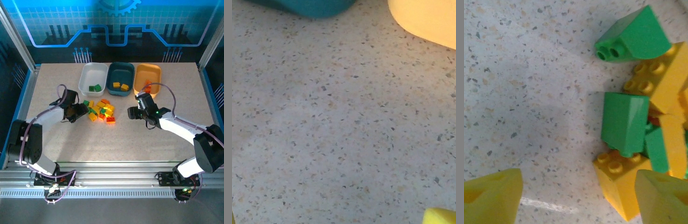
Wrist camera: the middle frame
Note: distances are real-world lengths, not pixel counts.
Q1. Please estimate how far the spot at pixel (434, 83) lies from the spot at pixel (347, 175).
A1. I get 10 centimetres.

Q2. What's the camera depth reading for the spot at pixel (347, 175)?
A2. Approximately 18 centimetres.

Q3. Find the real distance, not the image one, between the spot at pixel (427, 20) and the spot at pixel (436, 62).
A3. I get 4 centimetres.

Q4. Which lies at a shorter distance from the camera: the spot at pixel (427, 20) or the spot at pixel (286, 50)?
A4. The spot at pixel (427, 20) is the nearer one.

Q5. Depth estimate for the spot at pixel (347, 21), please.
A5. That's 23 centimetres.

